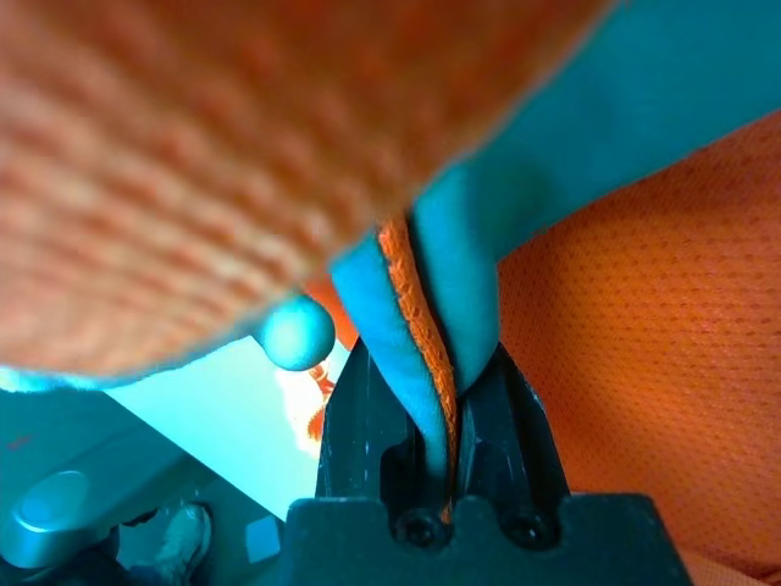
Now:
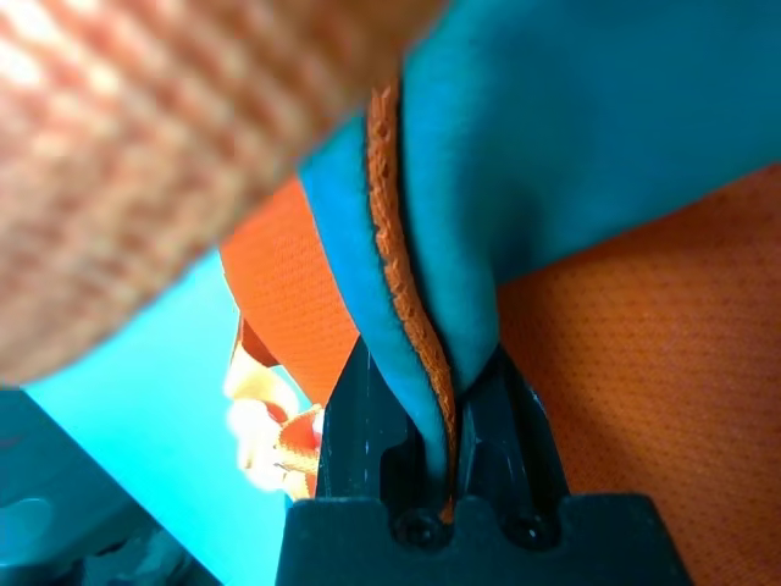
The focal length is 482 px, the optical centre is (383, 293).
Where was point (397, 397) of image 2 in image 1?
on the gripper
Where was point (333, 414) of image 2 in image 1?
on the gripper
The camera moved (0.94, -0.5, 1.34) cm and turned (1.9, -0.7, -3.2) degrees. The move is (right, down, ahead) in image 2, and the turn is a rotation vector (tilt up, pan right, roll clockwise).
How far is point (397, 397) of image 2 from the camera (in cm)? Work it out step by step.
Match in image 1: it moves with the camera, so can't triangulate
Depth ~ 8.2 cm
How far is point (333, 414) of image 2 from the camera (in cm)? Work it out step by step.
Match in image 1: it moves with the camera, so can't triangulate
Depth ~ 8.6 cm
